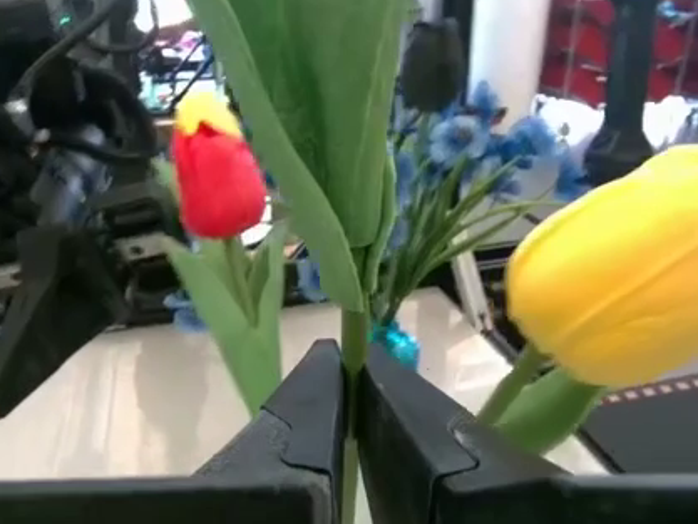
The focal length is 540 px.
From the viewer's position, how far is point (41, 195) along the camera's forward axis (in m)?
0.246

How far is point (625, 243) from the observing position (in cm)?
9.6

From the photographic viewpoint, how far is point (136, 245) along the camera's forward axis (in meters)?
0.244

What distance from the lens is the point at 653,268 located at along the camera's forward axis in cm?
9.4

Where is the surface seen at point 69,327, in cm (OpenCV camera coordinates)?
(-11.8, 2.8, 21.8)

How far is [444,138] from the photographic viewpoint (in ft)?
1.093

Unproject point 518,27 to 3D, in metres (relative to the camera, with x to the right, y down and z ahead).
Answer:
(1.126, -1.578, 3.798)

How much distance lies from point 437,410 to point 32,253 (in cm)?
20.2

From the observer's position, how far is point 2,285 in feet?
0.798

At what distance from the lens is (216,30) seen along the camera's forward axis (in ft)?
0.248

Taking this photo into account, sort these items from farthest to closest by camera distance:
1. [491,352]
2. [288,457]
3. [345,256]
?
[491,352], [345,256], [288,457]

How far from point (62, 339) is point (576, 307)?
7.73 inches

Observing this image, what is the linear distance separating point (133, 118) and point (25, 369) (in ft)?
0.589

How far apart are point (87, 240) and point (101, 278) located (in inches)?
0.73

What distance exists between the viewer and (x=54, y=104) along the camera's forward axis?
0.269 m

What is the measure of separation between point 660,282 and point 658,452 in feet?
1.471

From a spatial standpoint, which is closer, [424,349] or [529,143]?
[529,143]

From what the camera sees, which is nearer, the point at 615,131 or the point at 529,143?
the point at 529,143

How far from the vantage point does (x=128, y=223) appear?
241mm

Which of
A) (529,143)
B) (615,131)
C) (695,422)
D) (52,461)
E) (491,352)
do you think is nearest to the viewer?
(529,143)

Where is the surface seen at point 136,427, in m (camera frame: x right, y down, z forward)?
(-0.195, 0.152, 0.476)

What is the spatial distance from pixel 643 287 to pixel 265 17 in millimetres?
74

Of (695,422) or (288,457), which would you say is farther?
(695,422)
